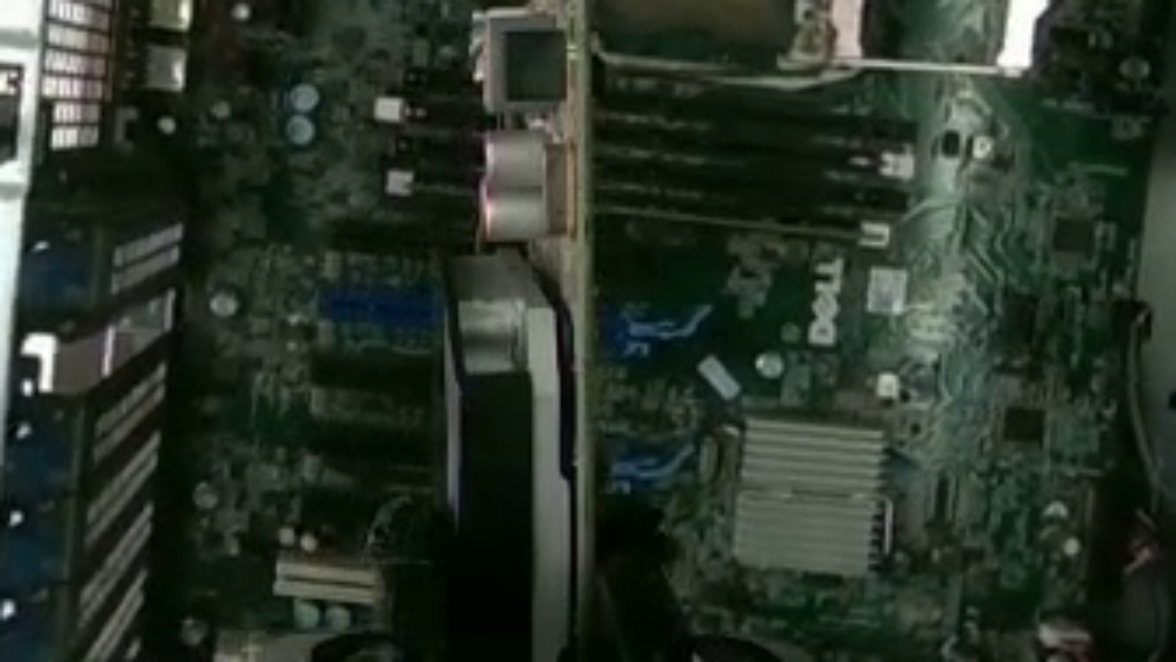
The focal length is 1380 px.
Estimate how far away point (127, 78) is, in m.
0.395
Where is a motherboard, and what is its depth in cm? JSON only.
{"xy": [869, 26], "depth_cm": 40.5}
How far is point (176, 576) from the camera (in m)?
0.420
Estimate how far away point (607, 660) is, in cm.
13.0
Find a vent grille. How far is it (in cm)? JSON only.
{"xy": [82, 61], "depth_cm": 35.4}
